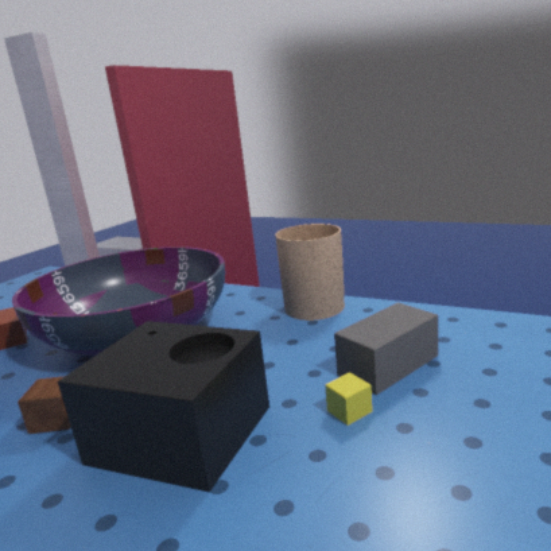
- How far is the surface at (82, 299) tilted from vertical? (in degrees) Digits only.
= 41
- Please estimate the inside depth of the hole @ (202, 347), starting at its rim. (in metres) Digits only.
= 0.012
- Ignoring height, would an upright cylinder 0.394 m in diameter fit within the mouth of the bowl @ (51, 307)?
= No.
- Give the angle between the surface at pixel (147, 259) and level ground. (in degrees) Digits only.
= 82
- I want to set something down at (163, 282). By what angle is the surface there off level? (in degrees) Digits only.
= 49
